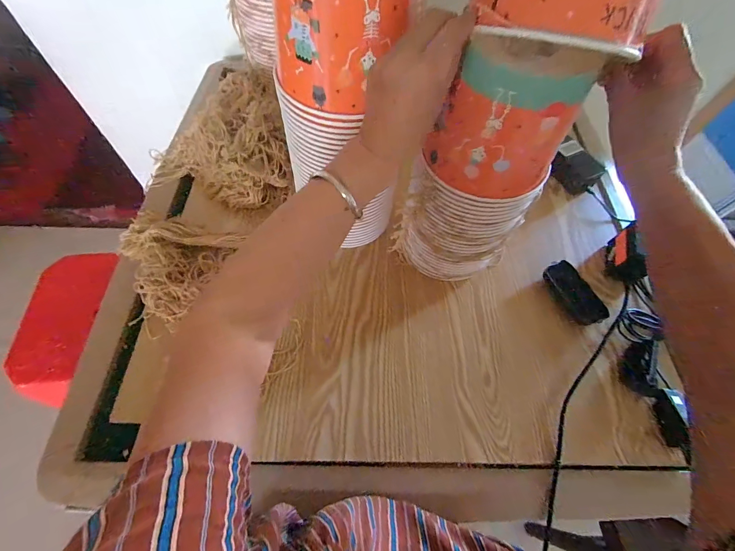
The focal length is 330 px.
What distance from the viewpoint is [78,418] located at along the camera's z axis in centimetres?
45.6

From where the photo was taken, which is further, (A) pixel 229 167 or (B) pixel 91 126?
(B) pixel 91 126

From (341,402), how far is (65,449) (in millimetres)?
368

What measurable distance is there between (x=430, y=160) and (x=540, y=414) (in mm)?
377

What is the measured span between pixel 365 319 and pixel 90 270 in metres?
0.732

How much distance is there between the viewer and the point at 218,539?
0.537 feet

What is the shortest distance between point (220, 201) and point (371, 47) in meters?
0.395

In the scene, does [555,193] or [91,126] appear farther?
[91,126]

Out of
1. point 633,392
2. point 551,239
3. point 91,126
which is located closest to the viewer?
point 633,392

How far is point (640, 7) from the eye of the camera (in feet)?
0.835

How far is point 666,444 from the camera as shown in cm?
42.8

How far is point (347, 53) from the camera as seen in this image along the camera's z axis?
0.301 m

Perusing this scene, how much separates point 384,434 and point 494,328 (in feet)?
0.763

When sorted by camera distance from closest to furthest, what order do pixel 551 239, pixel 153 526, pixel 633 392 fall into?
pixel 153 526 < pixel 633 392 < pixel 551 239

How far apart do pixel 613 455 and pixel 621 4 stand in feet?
1.673

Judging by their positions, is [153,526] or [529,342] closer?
[153,526]

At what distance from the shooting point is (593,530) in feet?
1.281

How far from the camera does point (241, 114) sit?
53.8 centimetres

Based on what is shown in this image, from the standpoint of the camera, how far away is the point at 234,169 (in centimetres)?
54.5

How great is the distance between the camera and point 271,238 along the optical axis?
0.570 m

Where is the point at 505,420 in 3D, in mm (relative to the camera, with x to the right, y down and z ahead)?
(192, 200, 455)

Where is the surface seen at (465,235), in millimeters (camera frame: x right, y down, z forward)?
(131, -54, 440)

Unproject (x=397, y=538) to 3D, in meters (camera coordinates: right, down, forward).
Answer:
(0.032, 0.276, 0.344)
